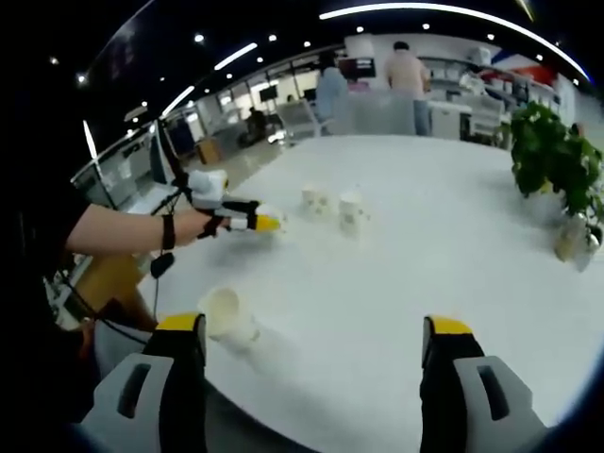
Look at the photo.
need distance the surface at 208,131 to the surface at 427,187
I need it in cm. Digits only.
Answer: 587.6
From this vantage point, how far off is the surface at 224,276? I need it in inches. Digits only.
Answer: 15.7
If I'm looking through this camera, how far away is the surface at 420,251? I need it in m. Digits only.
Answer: 0.335
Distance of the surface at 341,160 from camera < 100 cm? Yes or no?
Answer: yes
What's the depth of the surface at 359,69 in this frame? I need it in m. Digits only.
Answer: 2.183
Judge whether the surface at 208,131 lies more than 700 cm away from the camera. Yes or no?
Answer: no
